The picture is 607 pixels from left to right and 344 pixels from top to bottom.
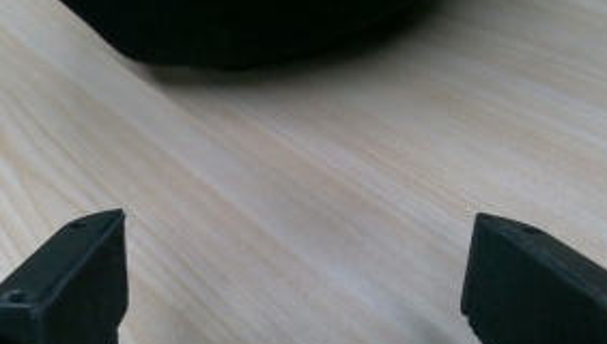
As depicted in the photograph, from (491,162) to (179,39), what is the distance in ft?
0.341

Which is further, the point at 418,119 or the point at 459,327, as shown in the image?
the point at 418,119

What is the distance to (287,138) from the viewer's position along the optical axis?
0.157 m

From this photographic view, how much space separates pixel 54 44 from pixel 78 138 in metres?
0.065

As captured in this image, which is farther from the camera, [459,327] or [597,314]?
[459,327]

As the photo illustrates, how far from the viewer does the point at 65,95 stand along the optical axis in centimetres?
17.7

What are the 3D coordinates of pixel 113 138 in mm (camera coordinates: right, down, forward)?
(-68, -12, 160)

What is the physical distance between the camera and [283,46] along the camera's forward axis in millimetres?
158

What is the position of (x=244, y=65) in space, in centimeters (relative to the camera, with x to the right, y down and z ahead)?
(-2.3, -4.0, 17.9)

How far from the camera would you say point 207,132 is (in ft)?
0.525

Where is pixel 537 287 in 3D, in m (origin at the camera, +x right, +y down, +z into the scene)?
(0.036, 0.018, 0.076)

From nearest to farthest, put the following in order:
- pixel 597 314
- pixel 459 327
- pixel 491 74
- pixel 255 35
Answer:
pixel 597 314 < pixel 459 327 < pixel 255 35 < pixel 491 74

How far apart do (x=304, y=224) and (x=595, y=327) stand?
0.263 feet

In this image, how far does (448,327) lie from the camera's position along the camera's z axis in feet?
0.380

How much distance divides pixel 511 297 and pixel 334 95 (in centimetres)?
10.2

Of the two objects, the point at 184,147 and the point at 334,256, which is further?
the point at 184,147

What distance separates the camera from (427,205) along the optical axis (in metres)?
0.138

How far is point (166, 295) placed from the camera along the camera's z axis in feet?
0.401

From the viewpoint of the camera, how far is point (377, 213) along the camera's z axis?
0.450 ft

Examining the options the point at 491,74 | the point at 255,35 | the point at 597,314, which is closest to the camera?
the point at 597,314

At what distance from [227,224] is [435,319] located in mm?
62

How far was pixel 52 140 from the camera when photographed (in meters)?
0.161

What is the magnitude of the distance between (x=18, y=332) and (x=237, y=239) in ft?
0.257
